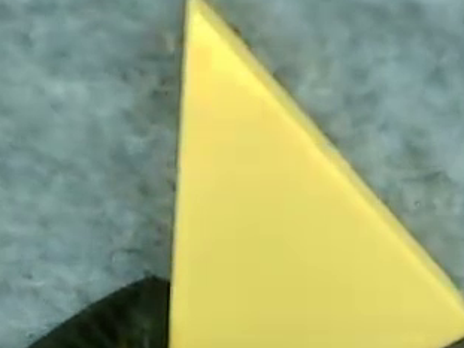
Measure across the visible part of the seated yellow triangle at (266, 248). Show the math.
Physical span ≈ 3.8 cm
Edges: (175, 243), (428, 257)
Span in the image = √((428 − 175)² + (257 − 243)²) = 253 px
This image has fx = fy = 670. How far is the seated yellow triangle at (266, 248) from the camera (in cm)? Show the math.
Depth = focal length × physical span / span in the image = 670 × 3.8 / 253 = 10.1 cm
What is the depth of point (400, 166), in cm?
10.1
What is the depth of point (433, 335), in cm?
10.2
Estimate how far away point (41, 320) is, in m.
0.116
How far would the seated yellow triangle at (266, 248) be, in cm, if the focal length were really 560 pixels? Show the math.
Depth = focal length × physical span / span in the image = 560 × 3.8 / 253 = 8.4 cm
